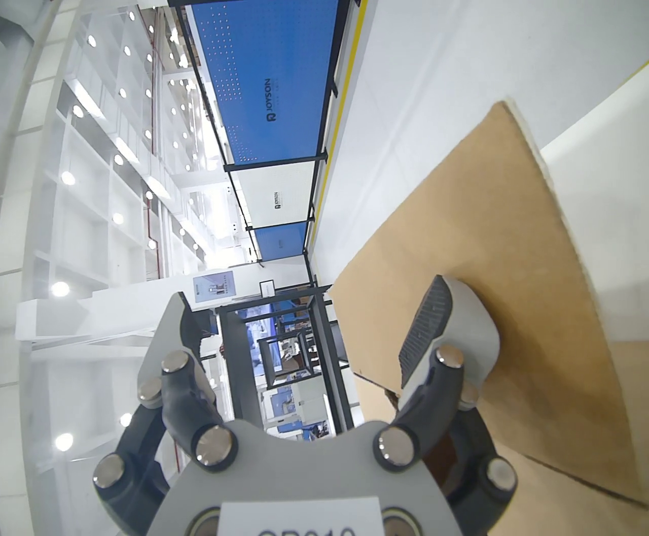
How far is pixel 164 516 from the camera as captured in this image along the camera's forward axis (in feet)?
0.151

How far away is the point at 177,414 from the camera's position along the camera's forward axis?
64 millimetres

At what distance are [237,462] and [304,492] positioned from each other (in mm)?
16

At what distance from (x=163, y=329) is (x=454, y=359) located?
100 mm

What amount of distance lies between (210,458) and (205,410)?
1.6 cm

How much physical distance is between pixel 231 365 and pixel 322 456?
81.7cm

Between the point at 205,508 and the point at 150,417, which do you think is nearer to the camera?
the point at 205,508

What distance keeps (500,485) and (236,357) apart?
886 mm

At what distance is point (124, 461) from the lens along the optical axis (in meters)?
0.061

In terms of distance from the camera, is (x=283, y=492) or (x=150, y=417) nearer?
(x=283, y=492)

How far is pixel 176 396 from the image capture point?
0.221 ft

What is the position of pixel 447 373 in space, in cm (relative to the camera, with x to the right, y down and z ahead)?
(3.7, 2.9, 6.7)

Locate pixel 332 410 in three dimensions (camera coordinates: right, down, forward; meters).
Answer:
(0.072, 0.589, 1.019)

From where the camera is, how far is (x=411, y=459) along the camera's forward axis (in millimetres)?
51

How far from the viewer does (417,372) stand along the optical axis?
0.248 feet

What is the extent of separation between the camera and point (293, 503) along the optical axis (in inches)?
1.84

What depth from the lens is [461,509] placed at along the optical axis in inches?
2.20

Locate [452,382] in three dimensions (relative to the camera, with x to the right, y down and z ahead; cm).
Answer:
(3.8, 3.1, 6.6)

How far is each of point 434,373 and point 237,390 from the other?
0.830m

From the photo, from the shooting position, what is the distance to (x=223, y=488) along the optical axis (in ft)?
0.164
